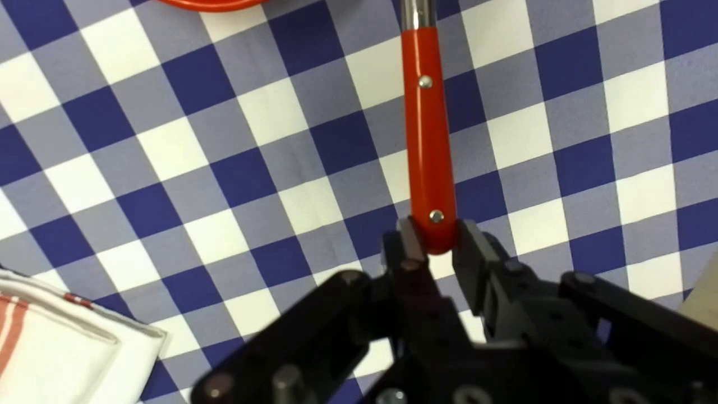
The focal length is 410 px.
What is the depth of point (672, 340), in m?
0.098
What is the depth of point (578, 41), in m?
0.294
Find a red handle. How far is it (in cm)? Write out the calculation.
Pixel: (427, 141)
Opposite edges: (421, 27), (436, 253)
Size in pixels = √((436 - 421)² + (253 - 27)²) = 226 px
Real size ≈ 9.0 cm
Distance from the camera = focal length × real size / size in pixels = 410 × 9.0 / 226 = 16.3 cm
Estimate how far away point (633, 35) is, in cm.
29.2
